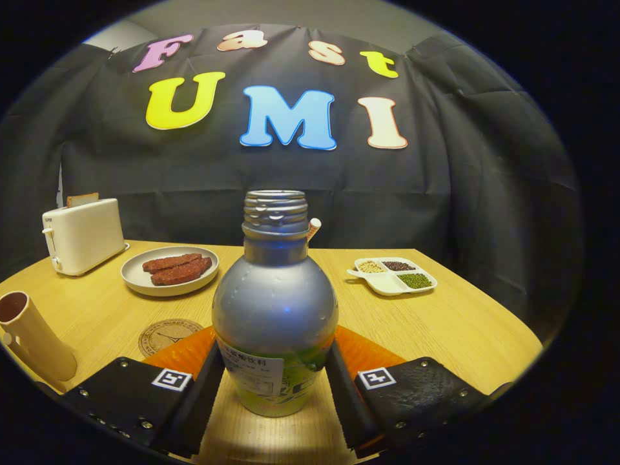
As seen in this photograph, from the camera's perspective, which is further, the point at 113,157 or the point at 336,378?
the point at 113,157

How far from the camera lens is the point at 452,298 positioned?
320 millimetres

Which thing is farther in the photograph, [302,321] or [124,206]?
[124,206]

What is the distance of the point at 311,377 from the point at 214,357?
2.27 inches

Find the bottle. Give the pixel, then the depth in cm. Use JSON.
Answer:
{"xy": [275, 303], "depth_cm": 7.9}

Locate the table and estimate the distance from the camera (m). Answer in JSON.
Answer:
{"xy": [440, 323], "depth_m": 0.251}

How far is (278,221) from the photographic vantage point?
0.083m

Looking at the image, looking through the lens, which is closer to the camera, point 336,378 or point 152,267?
point 336,378

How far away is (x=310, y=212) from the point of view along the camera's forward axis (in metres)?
0.682

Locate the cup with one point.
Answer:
(33, 336)

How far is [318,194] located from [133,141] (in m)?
0.736

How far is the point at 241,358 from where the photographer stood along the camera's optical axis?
0.079 m

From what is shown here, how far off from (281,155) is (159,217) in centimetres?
48.6

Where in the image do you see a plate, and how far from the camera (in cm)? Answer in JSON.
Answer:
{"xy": [170, 270], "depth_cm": 32.6}

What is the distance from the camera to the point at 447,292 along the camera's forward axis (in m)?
0.343

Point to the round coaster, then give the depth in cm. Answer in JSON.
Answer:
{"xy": [167, 336], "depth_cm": 17.9}

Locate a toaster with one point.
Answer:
(82, 236)

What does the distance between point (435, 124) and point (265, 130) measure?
71.5cm

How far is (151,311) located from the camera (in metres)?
0.223

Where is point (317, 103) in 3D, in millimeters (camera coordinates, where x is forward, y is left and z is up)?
(613, -47, 516)

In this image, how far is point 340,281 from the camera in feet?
1.272

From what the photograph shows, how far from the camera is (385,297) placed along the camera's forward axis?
0.333 m

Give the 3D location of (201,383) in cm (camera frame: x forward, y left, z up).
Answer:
(6.0, 4.4, -7.6)
